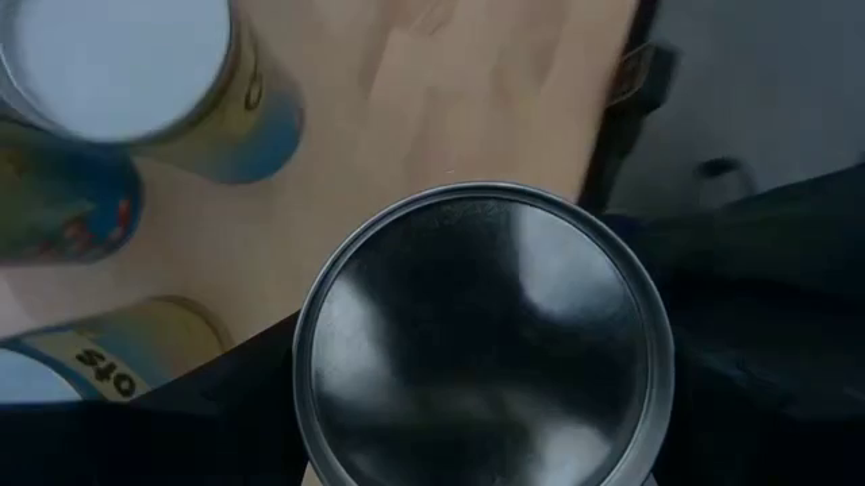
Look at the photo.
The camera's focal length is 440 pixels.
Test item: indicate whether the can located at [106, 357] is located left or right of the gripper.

left

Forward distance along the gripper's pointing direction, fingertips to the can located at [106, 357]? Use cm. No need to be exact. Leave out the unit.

2

